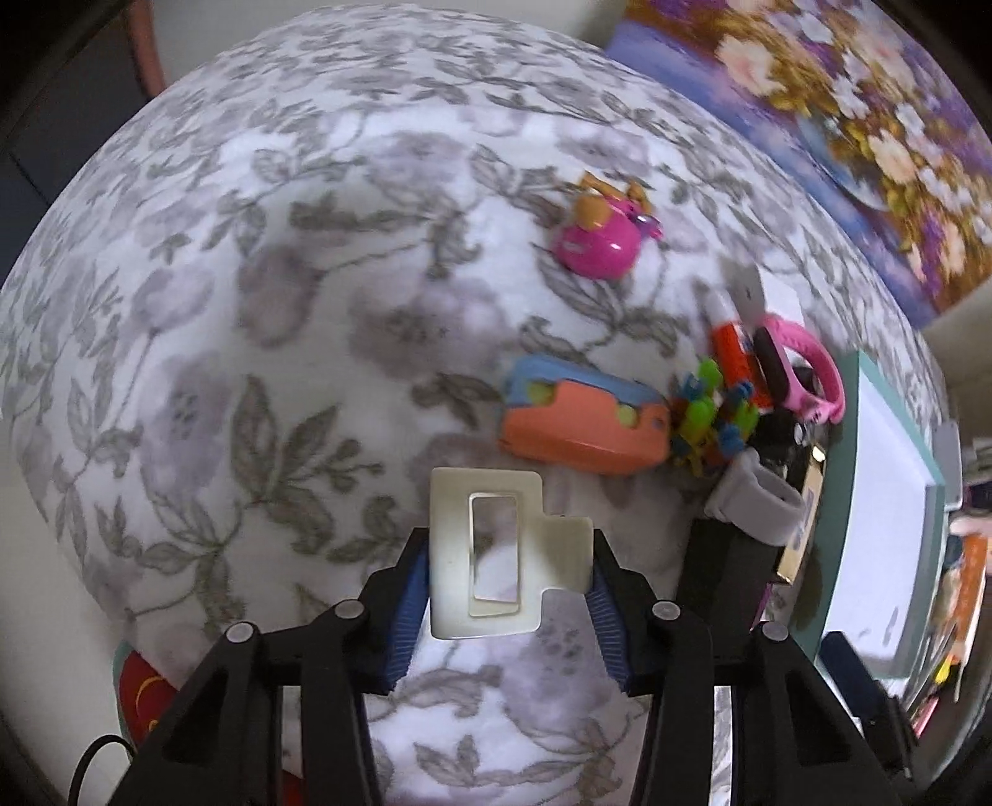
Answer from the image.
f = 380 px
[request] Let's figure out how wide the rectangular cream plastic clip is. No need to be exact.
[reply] Somewhere near 5 centimetres.
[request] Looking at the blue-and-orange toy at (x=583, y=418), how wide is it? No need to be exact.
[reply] Approximately 4 centimetres.
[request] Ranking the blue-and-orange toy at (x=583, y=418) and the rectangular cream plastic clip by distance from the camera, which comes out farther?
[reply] That's the blue-and-orange toy.
